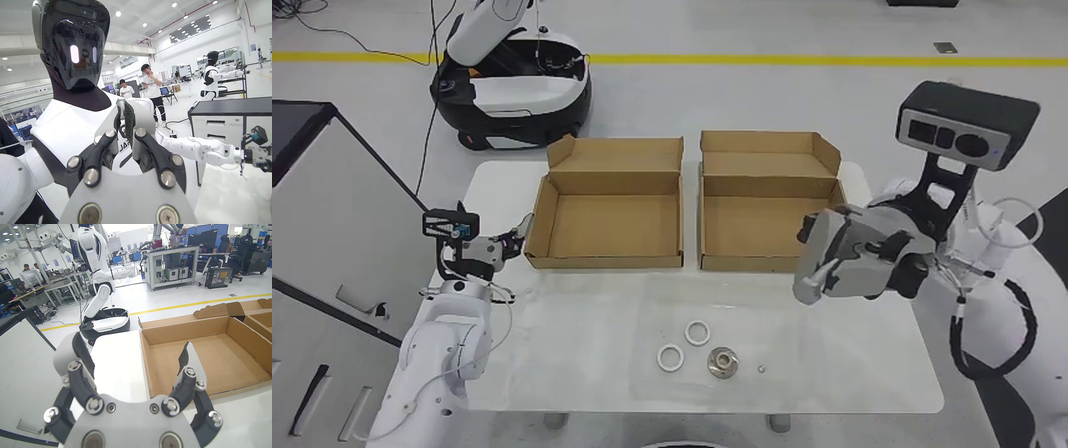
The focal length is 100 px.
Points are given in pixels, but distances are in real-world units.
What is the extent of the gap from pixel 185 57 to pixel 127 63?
351.3 cm

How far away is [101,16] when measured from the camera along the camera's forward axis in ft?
0.70

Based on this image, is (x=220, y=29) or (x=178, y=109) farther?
(x=220, y=29)

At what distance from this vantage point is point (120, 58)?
6209mm

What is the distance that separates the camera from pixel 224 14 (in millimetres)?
4079

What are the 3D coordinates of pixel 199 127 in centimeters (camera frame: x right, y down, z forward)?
(59.7, 16.0, 84.0)

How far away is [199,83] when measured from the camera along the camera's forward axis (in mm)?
4756

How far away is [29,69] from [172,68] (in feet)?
24.75

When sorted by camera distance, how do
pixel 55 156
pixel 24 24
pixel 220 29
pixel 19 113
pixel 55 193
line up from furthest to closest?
pixel 220 29 → pixel 19 113 → pixel 24 24 → pixel 55 193 → pixel 55 156

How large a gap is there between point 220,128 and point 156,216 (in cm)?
96.4

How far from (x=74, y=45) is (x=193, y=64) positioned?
7.19 metres

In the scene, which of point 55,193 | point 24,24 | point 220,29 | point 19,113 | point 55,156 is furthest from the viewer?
point 220,29

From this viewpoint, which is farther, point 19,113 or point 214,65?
point 19,113

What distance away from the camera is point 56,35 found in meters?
0.19

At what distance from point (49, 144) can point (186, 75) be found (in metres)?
6.45

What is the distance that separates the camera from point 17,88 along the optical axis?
419.2 centimetres

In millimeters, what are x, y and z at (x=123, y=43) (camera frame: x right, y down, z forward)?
(-367, -3797, 5785)

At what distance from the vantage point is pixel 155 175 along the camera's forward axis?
0.06 metres

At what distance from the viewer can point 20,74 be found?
4.16 meters

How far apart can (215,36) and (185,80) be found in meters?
2.60

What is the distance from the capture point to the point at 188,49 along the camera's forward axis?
5.70 meters

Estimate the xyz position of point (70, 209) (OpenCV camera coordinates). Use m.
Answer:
(-0.028, 0.047, 0.045)

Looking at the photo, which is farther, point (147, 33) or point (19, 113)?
point (147, 33)
